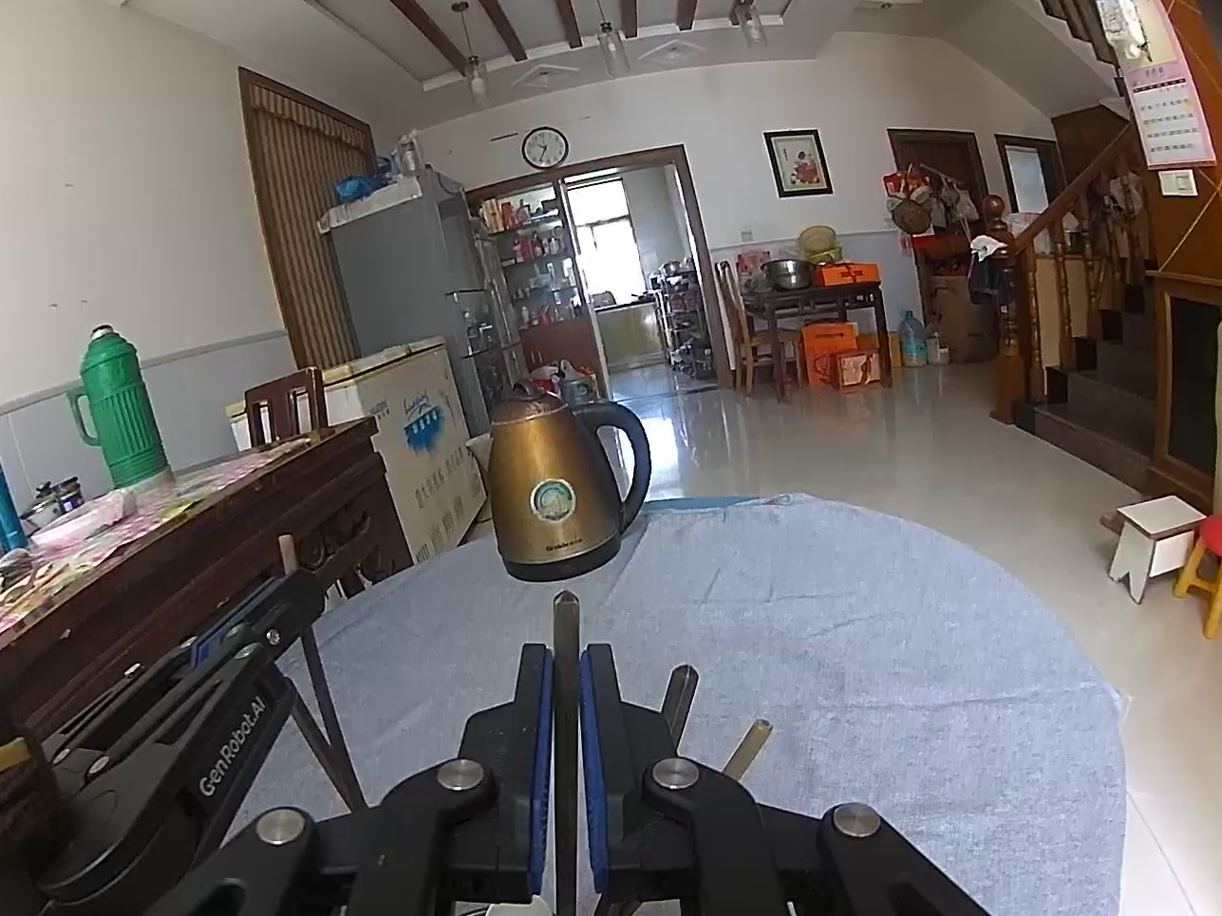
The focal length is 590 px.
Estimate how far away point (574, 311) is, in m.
4.558
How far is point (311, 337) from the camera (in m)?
2.611
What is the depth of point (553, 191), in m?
4.218
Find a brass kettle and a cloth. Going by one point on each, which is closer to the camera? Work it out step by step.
Brass kettle: pixel (560, 512), depth ≈ 68.4 cm
Cloth: pixel (919, 688), depth ≈ 37.5 cm
Comparison: 37.5 < 68.4
Answer: cloth
